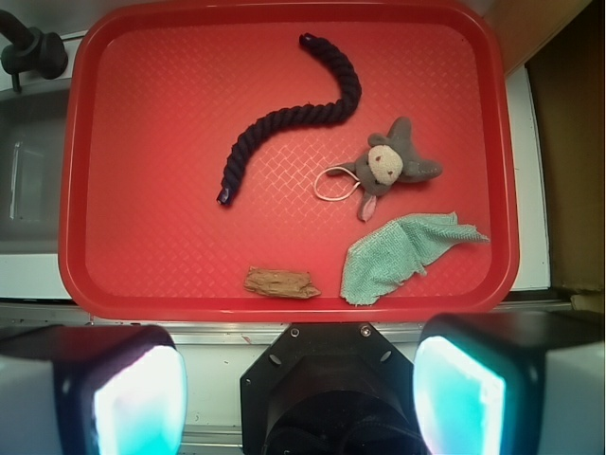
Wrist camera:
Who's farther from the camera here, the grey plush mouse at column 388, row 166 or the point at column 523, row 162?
the point at column 523, row 162

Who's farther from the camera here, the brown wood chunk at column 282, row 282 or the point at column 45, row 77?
the point at column 45, row 77

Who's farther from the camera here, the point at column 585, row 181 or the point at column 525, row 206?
the point at column 525, row 206

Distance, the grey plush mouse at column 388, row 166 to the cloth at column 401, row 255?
approx. 7.5 centimetres

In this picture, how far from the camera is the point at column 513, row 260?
approx. 25.7 centimetres

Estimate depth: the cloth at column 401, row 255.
approx. 26.1 centimetres

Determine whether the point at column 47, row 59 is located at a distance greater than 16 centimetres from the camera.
yes

